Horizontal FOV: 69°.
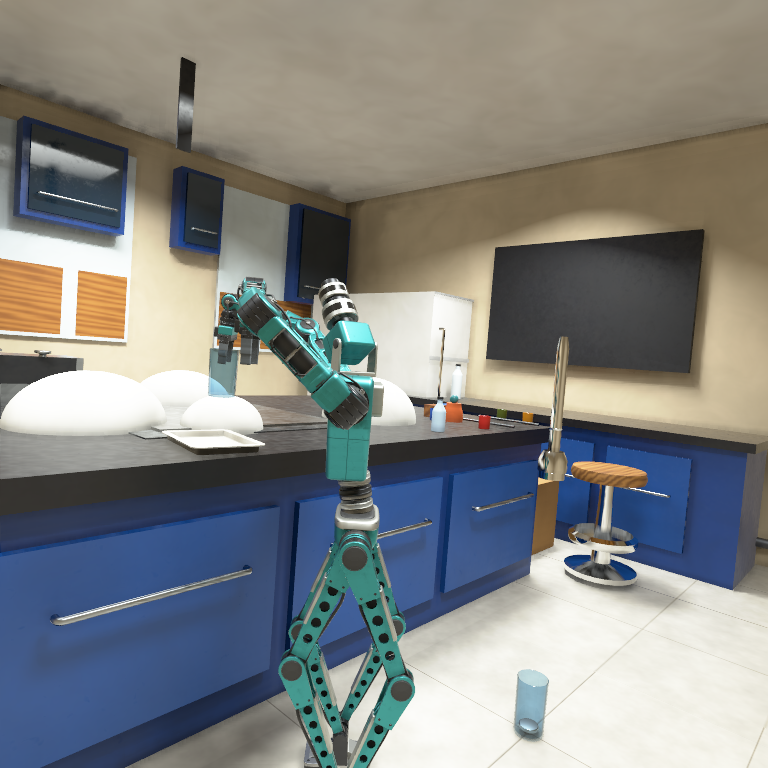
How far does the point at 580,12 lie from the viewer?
9.739 feet

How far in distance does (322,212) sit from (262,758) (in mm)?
5758

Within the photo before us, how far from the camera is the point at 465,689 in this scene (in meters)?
2.24

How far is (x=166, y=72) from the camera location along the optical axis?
398.4 cm

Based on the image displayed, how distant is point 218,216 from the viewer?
556.4 cm

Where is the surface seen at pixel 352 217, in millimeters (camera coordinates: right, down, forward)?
(-395, -2089, 7020)

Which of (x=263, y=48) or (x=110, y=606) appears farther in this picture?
(x=263, y=48)

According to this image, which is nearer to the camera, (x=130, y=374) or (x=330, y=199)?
(x=130, y=374)

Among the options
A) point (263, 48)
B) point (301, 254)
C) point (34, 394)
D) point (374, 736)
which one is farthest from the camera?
point (301, 254)

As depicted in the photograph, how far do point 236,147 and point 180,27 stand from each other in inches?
79.07

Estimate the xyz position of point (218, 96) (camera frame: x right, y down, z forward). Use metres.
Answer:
(-1.275, -2.214, 4.308)

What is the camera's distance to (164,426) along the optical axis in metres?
2.24

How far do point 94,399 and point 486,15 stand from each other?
281.3 cm

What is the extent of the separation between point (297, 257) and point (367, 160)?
141.4 centimetres

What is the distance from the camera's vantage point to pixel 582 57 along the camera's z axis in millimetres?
3394

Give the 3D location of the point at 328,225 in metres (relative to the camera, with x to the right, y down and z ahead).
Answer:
(-0.655, -1.870, 6.601)

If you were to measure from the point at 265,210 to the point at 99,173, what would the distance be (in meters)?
1.84

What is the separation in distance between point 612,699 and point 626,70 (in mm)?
3517

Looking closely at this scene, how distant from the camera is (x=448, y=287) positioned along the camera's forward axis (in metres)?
5.99

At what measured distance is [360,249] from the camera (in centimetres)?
691.4

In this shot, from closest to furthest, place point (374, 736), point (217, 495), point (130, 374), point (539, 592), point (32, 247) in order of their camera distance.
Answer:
point (374, 736) < point (217, 495) < point (539, 592) < point (32, 247) < point (130, 374)

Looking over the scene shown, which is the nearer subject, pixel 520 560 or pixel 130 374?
pixel 520 560

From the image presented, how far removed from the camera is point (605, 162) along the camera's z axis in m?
4.86
